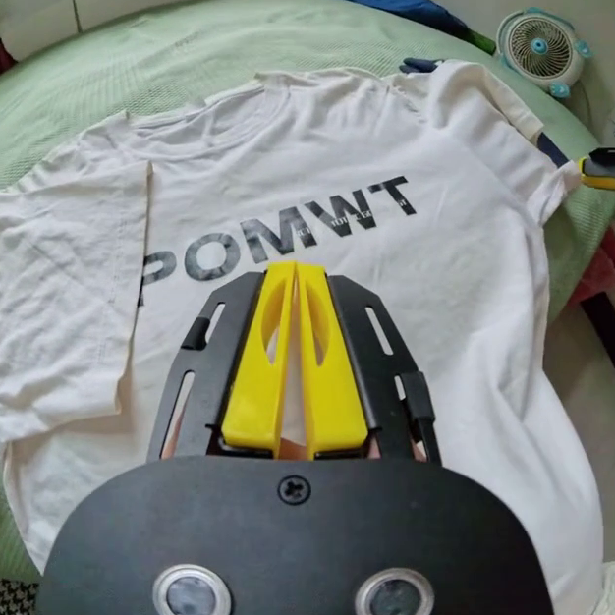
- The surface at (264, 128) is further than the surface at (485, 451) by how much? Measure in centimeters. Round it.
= 10
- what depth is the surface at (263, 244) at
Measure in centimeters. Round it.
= 21
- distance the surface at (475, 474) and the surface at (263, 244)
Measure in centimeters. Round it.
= 23
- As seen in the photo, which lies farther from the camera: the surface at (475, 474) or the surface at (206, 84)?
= surface at (206, 84)
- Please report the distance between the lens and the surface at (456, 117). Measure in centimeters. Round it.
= 26
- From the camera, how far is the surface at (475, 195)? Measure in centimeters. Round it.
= 24
